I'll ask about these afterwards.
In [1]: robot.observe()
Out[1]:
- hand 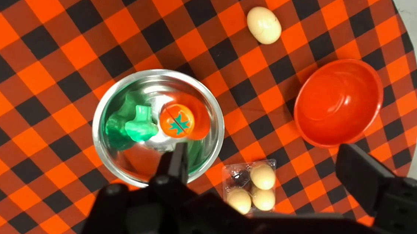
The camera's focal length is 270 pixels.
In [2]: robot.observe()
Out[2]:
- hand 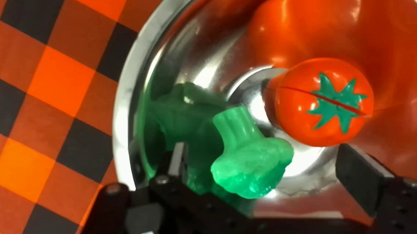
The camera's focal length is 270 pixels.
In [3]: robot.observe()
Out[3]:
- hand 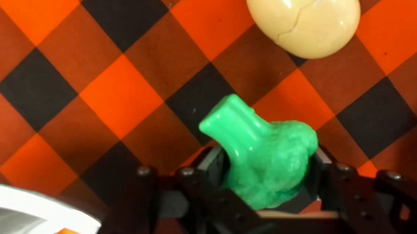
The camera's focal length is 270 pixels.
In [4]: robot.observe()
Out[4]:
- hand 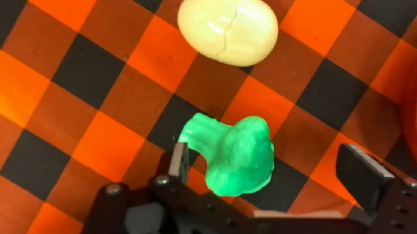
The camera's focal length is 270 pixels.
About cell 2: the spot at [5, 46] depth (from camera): 211 millimetres
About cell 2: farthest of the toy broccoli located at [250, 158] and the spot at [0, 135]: the spot at [0, 135]
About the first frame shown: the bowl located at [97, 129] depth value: 408 millimetres
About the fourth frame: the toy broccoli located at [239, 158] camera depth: 157 millimetres
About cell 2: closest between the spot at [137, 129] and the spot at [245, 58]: the spot at [137, 129]
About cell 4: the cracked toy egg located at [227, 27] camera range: 157 millimetres
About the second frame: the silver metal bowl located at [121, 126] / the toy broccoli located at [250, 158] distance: 76 millimetres
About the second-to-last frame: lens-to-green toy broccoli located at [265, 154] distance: 142 millimetres
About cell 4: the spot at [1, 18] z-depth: 198 millimetres
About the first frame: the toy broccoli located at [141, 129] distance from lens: 444 millimetres
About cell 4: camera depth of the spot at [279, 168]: 207 millimetres
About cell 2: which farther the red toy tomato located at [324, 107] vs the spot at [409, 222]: the red toy tomato located at [324, 107]
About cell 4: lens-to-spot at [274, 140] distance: 206 millimetres
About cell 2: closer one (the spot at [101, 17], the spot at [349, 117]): the spot at [349, 117]
